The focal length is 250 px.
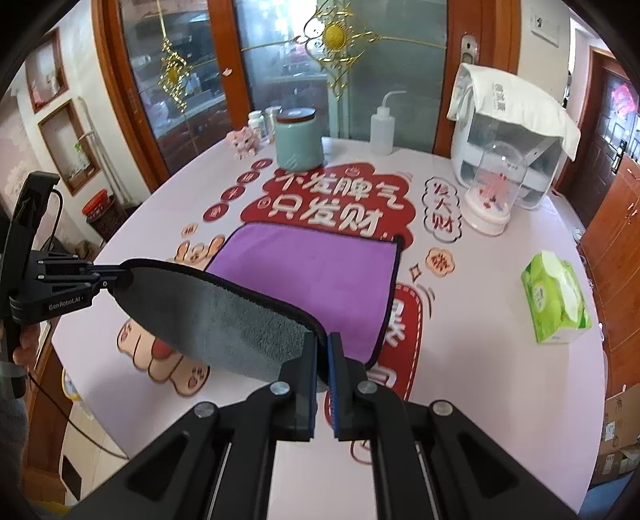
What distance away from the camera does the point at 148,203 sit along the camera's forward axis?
1.772 feet

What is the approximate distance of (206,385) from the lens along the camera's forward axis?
0.864 ft

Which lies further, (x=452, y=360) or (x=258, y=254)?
(x=258, y=254)

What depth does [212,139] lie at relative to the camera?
0.87 m

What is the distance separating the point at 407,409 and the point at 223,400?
26.0 centimetres

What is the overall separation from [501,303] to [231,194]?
57.1cm

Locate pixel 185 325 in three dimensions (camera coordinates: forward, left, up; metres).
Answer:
(0.168, 0.106, -0.039)

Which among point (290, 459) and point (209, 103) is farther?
point (209, 103)

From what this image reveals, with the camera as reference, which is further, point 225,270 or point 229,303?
point 225,270

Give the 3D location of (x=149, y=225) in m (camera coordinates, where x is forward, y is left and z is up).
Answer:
(0.473, 0.410, 0.119)

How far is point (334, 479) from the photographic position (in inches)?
7.65

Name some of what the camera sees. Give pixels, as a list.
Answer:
- green tissue pack (554,298)

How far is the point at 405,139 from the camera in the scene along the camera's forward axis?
627mm

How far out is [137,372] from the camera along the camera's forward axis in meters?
0.27

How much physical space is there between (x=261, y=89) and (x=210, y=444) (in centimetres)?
86.7

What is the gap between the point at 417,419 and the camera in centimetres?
6.4

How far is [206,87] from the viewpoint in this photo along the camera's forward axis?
66.6 cm

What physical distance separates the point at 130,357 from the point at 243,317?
302 millimetres
